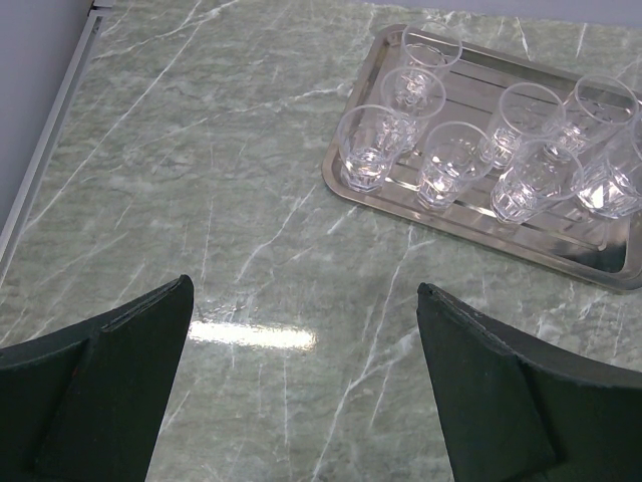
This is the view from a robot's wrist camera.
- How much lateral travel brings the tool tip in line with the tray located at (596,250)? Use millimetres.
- right by 289 mm
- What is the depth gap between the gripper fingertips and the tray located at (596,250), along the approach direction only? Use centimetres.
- around 17.2 cm
